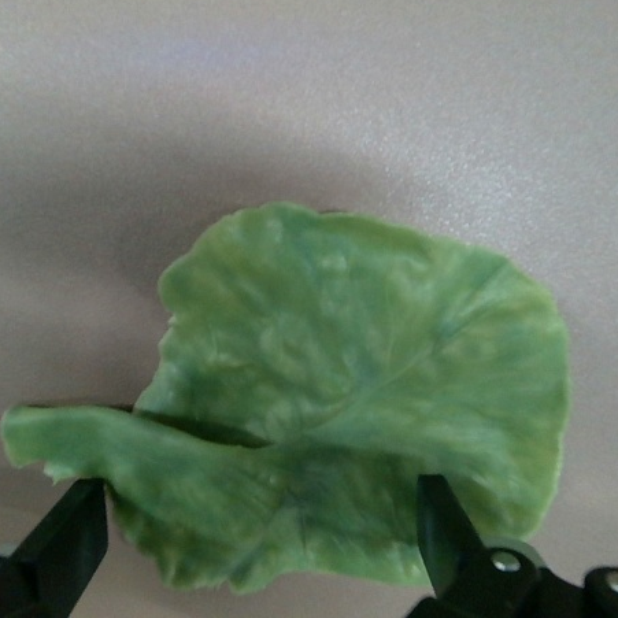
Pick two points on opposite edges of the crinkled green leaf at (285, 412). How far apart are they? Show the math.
True size ≈ 9.7 cm
Edge pixels: (279, 203), (290, 570)
Size in the image = sqrt((290 - 279)^2 + (570 - 203)^2) = 367 px
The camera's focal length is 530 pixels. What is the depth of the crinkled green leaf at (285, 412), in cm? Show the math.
Depth = focal length * true size / size in the image = 530 * 9.7 / 367 = 14.0 cm
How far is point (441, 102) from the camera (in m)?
0.129
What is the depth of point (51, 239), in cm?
13.6
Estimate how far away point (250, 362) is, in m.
0.136
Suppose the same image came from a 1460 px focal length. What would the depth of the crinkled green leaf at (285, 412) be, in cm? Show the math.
Depth = focal length * true size / size in the image = 1460 * 9.7 / 367 = 38.6 cm
